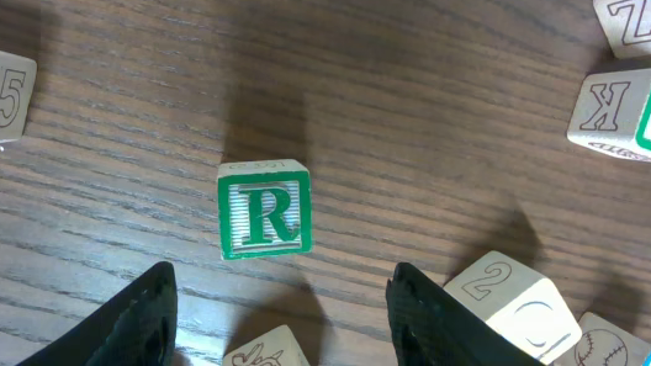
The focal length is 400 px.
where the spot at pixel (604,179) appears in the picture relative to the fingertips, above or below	Above
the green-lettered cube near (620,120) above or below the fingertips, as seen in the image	Above
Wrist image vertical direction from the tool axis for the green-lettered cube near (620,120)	Up
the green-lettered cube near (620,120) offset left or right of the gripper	Right by 0.13 meters
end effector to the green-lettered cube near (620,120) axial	0.07 meters
